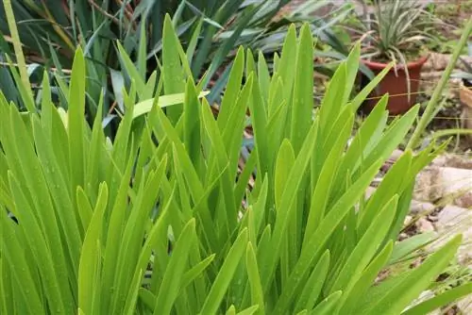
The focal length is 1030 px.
[request] Camera-to-terracotta pot at <395, 86> range? (in feet)
[reply] The terracotta pot at <395, 86> lies at roughly 9.5 feet from the camera.
[request] Does the pot rim at <384, 65> lie farther from the camera than the green leaf at <77, 123>? Yes or no?
[reply] Yes
[request] Report the depth difference of the point at <233, 3> with respect to the point at <252, 166>. (in feet)
[reply] The depth of the point at <233, 3> minus the depth of the point at <252, 166> comes out to 2.4 feet.
[request] Quick one: the point at <135, 34> or the point at <104, 163>, which is farther out from the camera?
[reply] Of the point at <104, 163> and the point at <135, 34>, the one sitting further away is the point at <135, 34>.
[request] In the actual world, the pot rim at <384, 65> is how far from the terracotta pot at <395, 86>? (in feet)
[reply] The distance from the pot rim at <384, 65> to the terracotta pot at <395, 86> is 0.3 feet.
